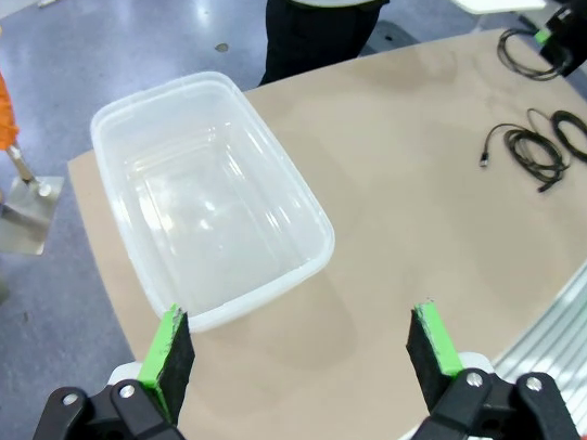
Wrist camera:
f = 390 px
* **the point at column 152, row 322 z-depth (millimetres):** 470
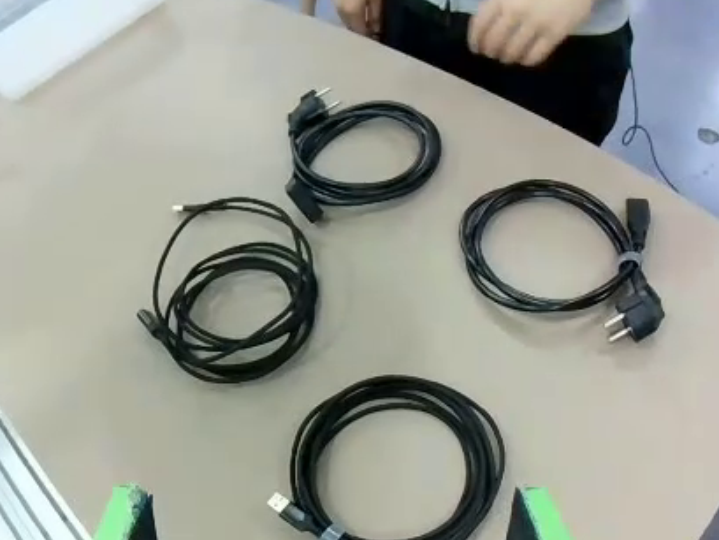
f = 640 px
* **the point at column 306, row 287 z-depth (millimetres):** 548
